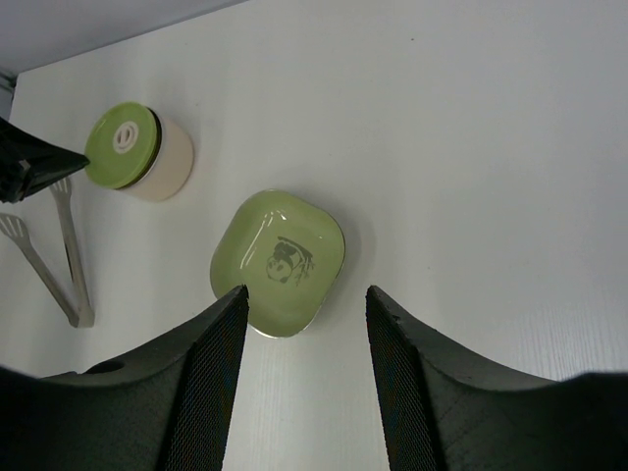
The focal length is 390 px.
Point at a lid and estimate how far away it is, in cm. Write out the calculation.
Pixel: (123, 137)
Opposite edges: (106, 186), (136, 103)
Size in pixels = √((136 - 106)² + (186 - 103)²) = 88 px
Real size ≈ 11.1 cm
Distance = focal length × real size / size in pixels = 390 × 11.1 / 88 = 49.2 cm
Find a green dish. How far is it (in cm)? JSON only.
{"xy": [280, 247], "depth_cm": 44.8}
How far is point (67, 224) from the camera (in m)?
0.59
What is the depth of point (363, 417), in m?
0.38
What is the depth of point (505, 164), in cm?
37.7
